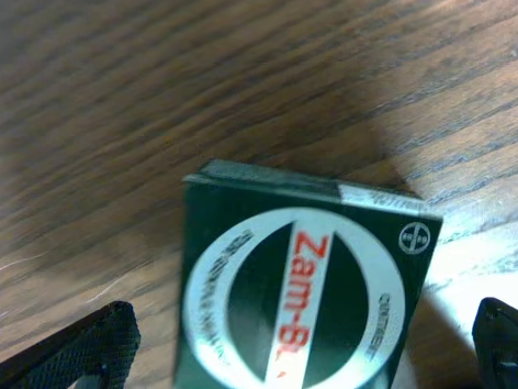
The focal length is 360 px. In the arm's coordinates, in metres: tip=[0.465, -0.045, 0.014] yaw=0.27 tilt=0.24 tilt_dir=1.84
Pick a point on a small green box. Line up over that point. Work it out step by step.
Small green box: at (310, 246)
Where the gripper would land: (293, 318)
Gap right in the image ≈ 0.003 m
Gap up in the image ≈ 0.023 m
Image right, in the arm's axes = (cos(yaw), sin(yaw)) = (cos(0.27), sin(0.27)) = (0.964, 0.267)
Image up, in the arm's axes = (-sin(yaw), cos(yaw)) = (-0.267, 0.964)
Move = gap right × image right + gap up × image up = 0.003 × (0.964, 0.267) + 0.023 × (-0.267, 0.964) = (-0.003, 0.023) m
Target = tip + move = (0.465, -0.045) + (-0.003, 0.023) = (0.462, -0.022) m
Length of the move = √((-0.003)² + 0.023²) = 0.023 m
Lined up before moving (within 0.02 m)? 0.023 ≥ 0.02, so no
